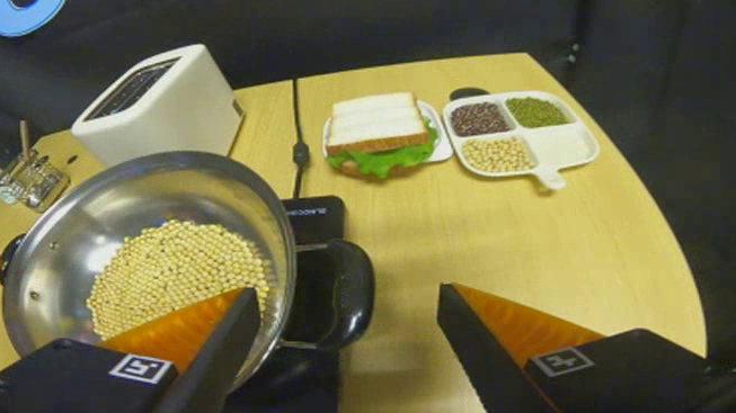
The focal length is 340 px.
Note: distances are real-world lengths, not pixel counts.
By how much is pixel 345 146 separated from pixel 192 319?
22.8 cm

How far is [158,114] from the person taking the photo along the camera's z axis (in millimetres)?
273

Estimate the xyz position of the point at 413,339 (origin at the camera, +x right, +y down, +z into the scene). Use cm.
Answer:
(3.2, 10.4, 21.5)

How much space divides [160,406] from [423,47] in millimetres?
703

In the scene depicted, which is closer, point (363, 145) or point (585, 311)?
point (585, 311)

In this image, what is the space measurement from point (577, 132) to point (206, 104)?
422 millimetres

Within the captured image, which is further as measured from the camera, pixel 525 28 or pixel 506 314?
pixel 525 28

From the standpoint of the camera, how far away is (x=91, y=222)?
208mm

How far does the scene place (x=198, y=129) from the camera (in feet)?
1.117

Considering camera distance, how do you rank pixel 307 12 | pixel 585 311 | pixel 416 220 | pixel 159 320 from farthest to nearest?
pixel 307 12
pixel 416 220
pixel 585 311
pixel 159 320

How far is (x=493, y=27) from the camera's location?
0.559m

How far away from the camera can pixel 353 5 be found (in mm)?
506

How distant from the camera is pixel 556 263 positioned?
0.748 feet

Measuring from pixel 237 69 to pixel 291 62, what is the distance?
11.3 centimetres

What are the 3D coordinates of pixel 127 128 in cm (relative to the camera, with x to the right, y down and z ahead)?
(-22.7, -7.9, 25.5)

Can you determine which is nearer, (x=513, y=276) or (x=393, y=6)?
(x=513, y=276)

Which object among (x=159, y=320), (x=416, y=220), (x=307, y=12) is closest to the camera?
(x=159, y=320)

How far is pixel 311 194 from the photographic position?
0.320 m

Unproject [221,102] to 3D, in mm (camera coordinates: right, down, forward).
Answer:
(-184, -147, 385)

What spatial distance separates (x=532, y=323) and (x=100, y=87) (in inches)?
35.44

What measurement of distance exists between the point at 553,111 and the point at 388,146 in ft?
0.675

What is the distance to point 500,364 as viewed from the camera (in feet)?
0.278

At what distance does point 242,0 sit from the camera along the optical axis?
465mm
